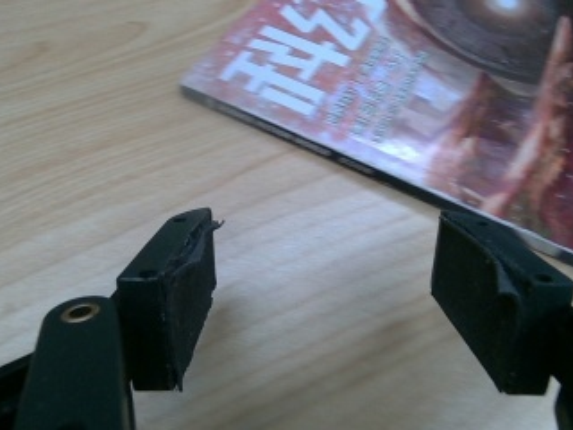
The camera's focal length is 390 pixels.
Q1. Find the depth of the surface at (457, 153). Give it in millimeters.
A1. around 140 mm

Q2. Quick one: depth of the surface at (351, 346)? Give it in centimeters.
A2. around 10.8 cm

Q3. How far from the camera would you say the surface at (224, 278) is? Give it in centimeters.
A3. around 11.6 cm

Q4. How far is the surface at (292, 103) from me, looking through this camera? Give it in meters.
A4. around 0.155 m

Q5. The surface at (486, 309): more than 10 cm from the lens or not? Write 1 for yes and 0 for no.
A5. 0

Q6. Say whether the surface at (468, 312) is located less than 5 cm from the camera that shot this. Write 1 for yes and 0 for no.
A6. 0

